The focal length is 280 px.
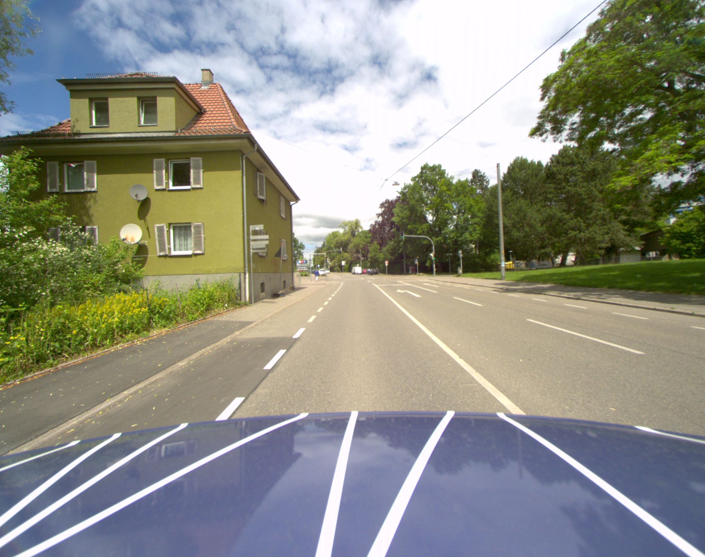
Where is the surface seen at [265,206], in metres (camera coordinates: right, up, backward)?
(-4.54, 3.77, -14.79)

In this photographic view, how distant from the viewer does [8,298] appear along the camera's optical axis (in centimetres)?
464

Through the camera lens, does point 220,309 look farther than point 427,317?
Yes

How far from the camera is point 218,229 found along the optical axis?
11775mm

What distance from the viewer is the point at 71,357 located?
5.10 meters

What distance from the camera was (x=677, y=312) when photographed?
335 inches

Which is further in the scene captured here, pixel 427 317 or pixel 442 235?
pixel 442 235

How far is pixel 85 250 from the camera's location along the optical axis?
869cm

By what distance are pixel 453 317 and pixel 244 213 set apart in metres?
9.11

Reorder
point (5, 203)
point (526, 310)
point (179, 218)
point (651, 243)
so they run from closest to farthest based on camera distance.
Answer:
point (5, 203)
point (526, 310)
point (179, 218)
point (651, 243)

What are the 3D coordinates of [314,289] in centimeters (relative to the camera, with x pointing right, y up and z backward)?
(-303, -87, -2291)

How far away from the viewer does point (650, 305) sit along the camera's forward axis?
9.71 metres

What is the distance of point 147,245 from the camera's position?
1184 centimetres

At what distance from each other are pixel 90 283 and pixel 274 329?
194 inches

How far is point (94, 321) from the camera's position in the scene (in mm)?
5878

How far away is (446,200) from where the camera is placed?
144 ft

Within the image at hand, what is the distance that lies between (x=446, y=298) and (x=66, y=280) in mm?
13631

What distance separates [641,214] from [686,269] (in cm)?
2803

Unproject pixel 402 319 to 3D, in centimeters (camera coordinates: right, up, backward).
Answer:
(157, -129, -891)

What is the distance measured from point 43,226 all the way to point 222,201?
6443 millimetres

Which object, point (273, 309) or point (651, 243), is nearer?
point (273, 309)

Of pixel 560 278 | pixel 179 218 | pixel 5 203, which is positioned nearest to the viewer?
pixel 5 203

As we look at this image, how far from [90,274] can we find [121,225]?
15.2ft
